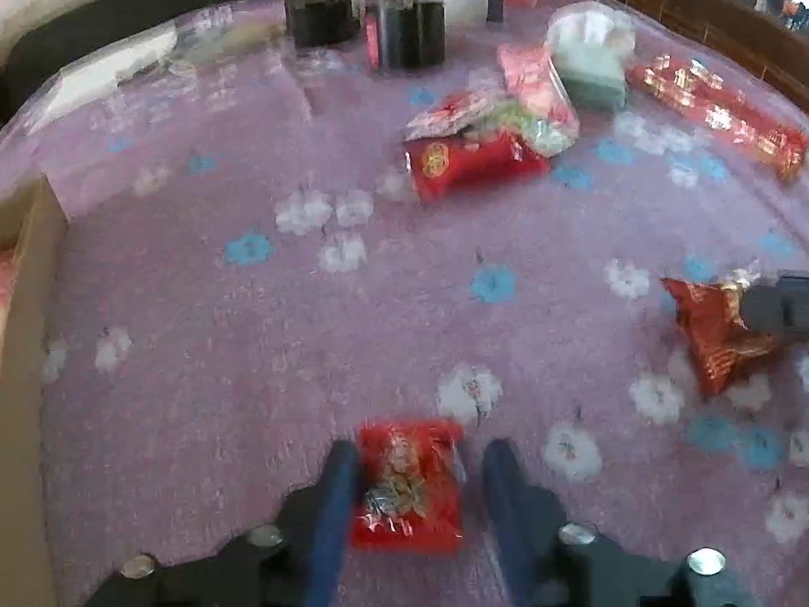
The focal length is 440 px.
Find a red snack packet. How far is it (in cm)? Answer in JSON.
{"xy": [411, 506], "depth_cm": 11.2}
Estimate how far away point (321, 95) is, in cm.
26.5
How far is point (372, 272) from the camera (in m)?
0.172
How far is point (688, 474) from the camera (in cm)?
12.3
